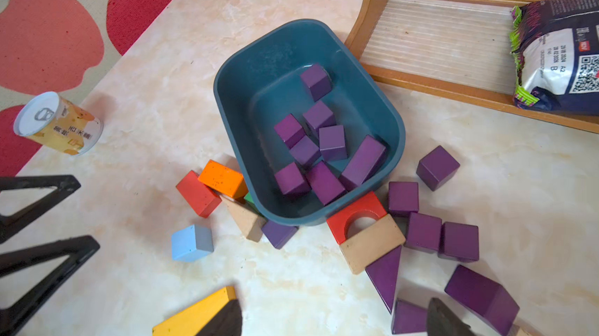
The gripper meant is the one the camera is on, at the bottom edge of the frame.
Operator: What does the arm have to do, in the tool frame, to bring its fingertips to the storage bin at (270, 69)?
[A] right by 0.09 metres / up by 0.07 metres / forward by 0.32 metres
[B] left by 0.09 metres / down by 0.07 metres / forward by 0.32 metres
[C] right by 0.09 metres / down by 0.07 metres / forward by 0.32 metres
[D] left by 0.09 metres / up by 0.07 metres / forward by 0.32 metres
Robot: [D]
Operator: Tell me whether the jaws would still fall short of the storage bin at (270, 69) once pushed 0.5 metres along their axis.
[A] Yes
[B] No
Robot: [B]
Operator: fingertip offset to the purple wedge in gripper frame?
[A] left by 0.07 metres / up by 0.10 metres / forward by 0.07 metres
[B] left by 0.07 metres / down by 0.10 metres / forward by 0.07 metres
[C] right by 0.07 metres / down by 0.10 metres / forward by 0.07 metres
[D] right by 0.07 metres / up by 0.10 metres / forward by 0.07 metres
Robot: [C]
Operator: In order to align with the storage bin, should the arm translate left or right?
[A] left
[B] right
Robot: [A]
